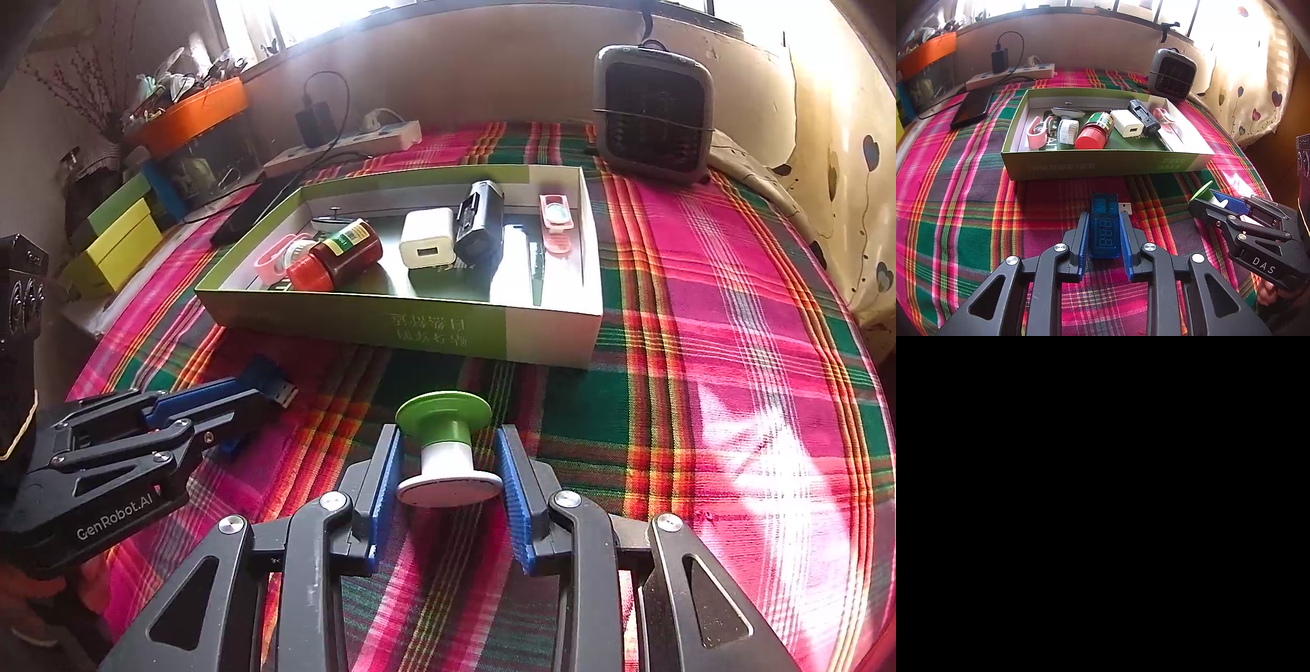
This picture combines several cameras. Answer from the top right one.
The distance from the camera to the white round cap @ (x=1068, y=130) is sixteen centimetres.
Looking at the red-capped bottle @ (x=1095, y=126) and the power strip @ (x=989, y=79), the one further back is the power strip.
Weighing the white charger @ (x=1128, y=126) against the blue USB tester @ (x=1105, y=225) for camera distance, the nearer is the blue USB tester.
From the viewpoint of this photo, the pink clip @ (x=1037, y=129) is seventeen centimetres away.
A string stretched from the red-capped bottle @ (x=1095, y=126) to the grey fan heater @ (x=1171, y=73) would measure thirty centimetres.
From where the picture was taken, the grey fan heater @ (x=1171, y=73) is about thirty centimetres away.
